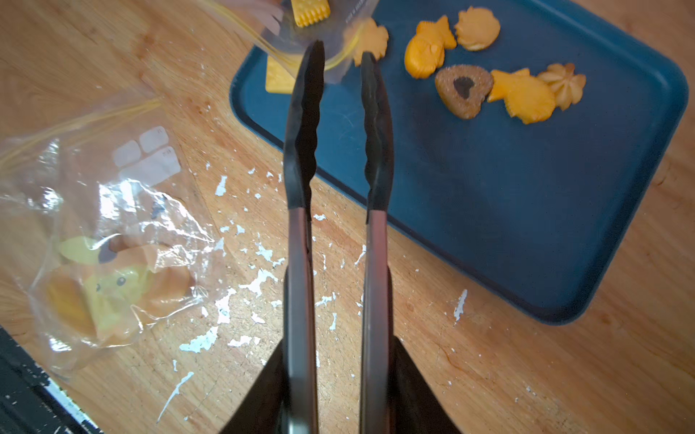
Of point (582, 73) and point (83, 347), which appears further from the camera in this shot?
point (582, 73)

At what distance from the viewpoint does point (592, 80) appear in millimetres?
242

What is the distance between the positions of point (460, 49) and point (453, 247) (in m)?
0.185

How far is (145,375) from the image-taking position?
0.227 meters

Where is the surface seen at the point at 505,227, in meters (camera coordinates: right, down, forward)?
(0.159, 0.014, 0.232)

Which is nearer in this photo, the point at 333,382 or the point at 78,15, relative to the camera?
the point at 333,382

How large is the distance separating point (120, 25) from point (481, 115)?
384 mm

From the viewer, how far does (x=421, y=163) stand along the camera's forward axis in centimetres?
23.7

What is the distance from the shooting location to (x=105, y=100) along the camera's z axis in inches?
9.83

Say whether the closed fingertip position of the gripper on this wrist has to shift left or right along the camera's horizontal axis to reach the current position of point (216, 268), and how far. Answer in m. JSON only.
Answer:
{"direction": "left", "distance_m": 0.119}

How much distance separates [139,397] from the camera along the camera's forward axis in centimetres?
22.6

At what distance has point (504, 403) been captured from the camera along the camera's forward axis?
0.223m

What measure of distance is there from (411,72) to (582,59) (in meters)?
0.176

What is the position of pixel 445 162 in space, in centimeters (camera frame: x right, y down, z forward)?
(10.2, -4.5, 23.7)

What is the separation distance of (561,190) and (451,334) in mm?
167

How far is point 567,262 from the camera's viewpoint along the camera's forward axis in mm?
229

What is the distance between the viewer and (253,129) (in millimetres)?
235

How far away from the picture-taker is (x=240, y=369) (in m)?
0.227

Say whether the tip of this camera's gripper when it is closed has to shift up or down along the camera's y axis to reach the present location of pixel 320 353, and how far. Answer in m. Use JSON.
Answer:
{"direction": "down", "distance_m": 0.073}

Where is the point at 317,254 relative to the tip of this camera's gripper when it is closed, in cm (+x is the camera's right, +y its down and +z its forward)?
(-2.2, -1.2, 14.0)

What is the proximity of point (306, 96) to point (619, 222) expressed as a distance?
30.9cm

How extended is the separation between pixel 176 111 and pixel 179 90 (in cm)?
2.1

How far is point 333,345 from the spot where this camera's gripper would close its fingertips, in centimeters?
14.9

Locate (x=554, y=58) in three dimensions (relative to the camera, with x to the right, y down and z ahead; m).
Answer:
(0.216, -0.143, 0.244)

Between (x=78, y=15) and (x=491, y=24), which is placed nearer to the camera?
(x=491, y=24)
